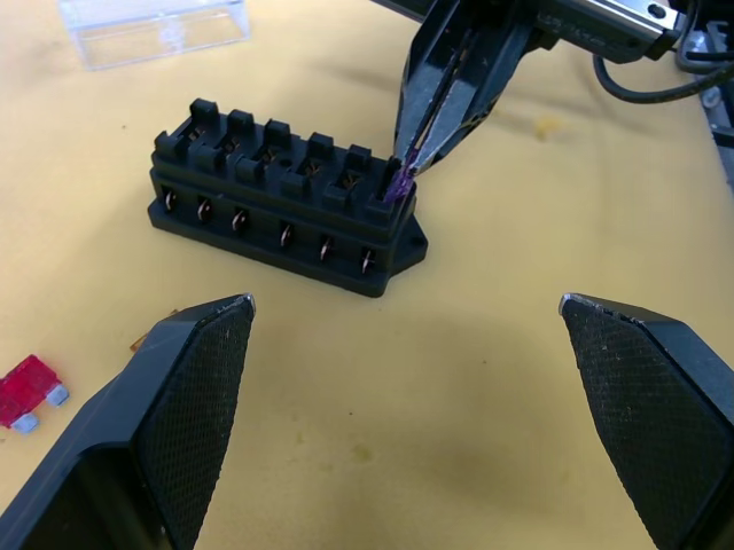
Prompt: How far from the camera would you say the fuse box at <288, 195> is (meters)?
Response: 0.157

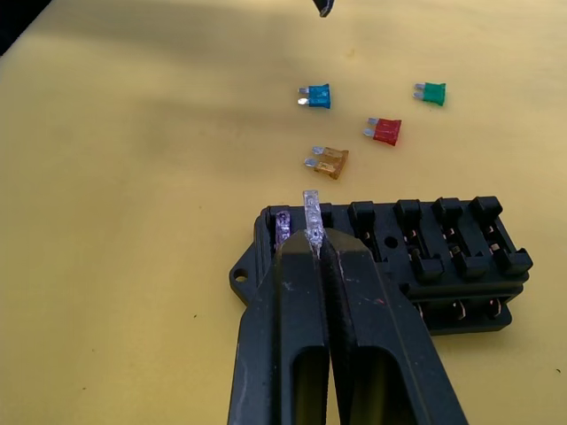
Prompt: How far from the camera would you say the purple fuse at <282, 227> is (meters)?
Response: 0.123

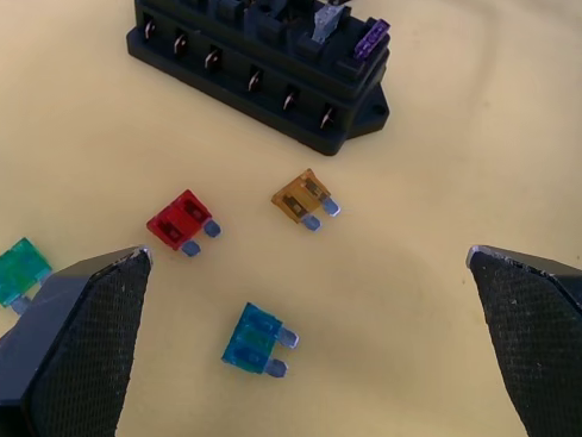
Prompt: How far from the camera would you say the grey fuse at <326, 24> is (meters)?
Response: 0.164

